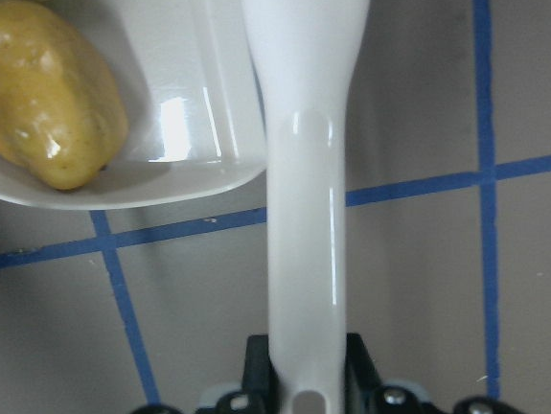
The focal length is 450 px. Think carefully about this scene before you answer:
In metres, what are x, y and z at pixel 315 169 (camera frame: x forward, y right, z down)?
(0.129, 0.012, -0.011)

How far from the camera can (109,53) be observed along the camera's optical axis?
0.810 ft

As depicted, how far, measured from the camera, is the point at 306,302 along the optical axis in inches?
5.13

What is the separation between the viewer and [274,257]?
0.13m

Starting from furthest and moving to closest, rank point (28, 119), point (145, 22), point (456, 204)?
point (456, 204)
point (145, 22)
point (28, 119)

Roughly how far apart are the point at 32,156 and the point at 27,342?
15.3 cm

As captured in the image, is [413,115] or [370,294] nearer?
[413,115]

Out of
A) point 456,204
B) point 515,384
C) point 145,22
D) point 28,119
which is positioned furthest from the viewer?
point 515,384

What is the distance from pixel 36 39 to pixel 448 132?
226 mm

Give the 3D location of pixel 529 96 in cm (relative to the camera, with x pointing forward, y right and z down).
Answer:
(25.6, 14.6, -6.4)

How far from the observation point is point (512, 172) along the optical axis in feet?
0.88

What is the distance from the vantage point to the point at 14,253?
288mm

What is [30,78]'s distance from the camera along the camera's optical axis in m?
0.22

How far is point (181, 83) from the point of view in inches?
9.86

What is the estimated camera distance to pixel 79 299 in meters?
0.30

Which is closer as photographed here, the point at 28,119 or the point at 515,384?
the point at 28,119

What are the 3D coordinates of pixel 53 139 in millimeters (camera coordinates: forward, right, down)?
(223, -112, -34)

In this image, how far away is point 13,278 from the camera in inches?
11.56

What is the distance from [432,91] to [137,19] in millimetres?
170

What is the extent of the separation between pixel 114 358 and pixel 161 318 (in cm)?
4.8

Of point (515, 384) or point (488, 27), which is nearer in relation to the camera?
point (488, 27)

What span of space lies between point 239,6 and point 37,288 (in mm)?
222

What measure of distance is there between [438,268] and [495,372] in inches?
3.64
